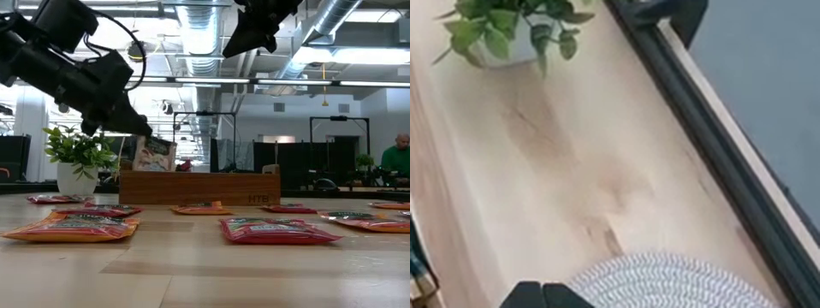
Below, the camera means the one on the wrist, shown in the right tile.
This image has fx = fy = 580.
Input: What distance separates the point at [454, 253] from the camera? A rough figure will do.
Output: 0.39 m from the camera.
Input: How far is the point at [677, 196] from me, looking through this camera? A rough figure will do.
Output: Close to 0.46 m.
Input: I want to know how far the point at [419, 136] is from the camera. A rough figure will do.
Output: About 0.43 m from the camera.
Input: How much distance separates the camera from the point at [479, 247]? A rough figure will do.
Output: The camera is 0.39 m from the point at [479, 247].
